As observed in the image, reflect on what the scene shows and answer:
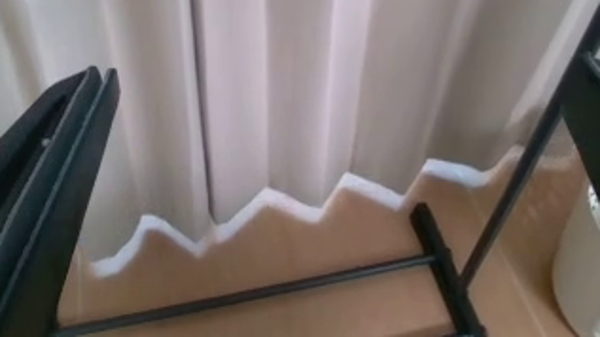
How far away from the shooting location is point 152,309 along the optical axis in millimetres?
1167

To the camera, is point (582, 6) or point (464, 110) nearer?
point (582, 6)

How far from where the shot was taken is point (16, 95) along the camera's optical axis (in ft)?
2.88

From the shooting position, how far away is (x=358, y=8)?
0.93 metres

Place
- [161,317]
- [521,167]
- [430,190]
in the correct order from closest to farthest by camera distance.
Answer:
[521,167] → [161,317] → [430,190]

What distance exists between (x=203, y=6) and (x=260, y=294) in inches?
23.94

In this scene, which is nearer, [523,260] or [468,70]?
[468,70]

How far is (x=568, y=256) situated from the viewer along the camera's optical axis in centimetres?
113.5

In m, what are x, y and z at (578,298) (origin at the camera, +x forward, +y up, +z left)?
(1.119, -0.227, -0.491)

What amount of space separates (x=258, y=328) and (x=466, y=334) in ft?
1.25

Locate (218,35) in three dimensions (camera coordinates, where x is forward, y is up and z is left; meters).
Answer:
(0.843, 0.186, 0.114)

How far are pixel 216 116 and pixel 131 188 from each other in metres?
0.27

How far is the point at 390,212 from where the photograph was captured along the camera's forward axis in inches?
52.51

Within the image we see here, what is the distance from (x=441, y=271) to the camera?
4.026 feet

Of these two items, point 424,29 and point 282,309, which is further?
point 282,309

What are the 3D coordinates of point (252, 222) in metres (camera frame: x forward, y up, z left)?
(1.301, -0.109, 0.100)

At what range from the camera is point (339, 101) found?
3.503ft

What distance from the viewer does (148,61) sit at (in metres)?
0.88

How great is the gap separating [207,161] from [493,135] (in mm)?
599

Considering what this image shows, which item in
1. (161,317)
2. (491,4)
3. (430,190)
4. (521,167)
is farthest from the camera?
(430,190)

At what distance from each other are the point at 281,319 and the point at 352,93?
1.442 feet

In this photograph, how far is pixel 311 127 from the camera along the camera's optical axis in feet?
3.56

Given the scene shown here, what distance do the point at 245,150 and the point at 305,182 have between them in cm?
17.3
